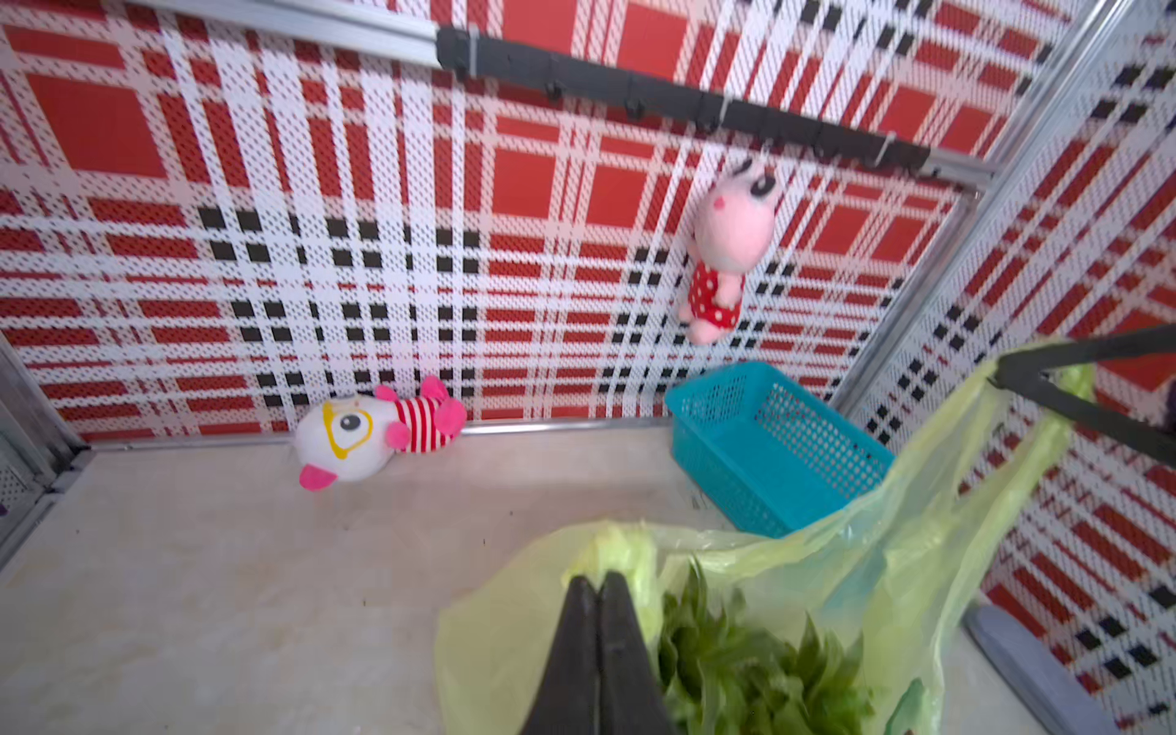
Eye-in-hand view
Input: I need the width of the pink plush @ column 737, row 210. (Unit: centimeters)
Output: 8.0 cm
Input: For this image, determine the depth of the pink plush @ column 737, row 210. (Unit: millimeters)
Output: 455 mm
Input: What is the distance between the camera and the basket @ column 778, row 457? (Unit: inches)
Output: 27.8 in
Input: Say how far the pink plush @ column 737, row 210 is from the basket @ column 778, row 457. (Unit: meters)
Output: 0.426 m
